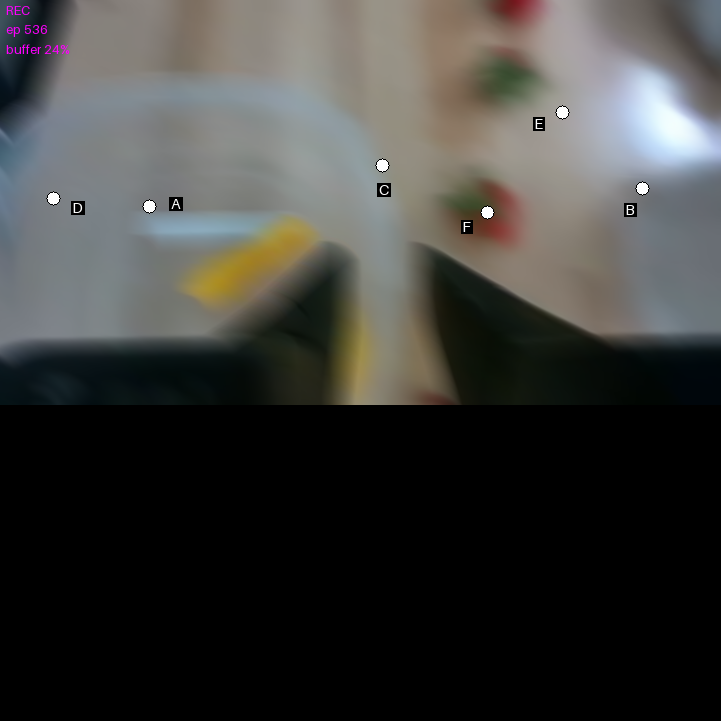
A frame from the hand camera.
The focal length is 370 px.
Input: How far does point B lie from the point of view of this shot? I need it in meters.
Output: It's roughly 0.240m from the lens.
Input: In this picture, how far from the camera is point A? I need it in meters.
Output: It's 0.194m away.
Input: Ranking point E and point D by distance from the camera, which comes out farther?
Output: The farther one is point E.
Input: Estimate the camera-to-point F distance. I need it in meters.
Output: 0.193m from the camera.
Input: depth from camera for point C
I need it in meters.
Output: It's 0.224m away.
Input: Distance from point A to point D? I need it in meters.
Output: I'd say 0.048m.
